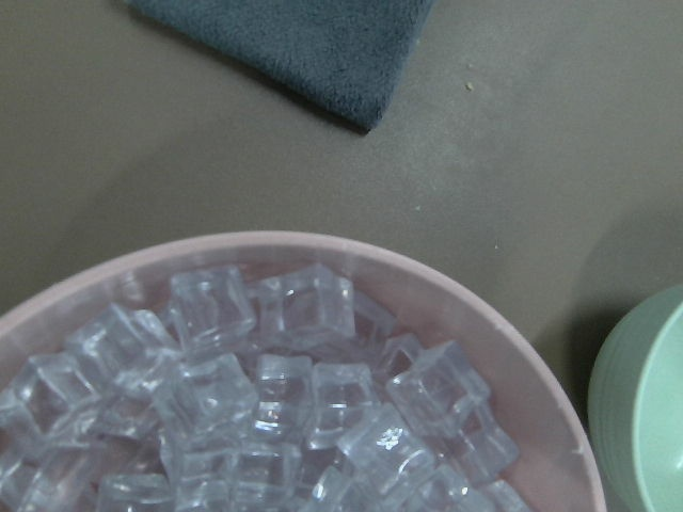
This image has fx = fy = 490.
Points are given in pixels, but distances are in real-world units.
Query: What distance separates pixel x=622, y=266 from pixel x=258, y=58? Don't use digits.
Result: twenty-two centimetres
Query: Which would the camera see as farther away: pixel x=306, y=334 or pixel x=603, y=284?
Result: pixel x=603, y=284
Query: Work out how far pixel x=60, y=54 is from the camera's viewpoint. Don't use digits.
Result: twenty centimetres
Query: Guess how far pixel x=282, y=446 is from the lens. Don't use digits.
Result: seventeen centimetres
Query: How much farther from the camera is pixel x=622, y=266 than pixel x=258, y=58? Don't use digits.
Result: six centimetres
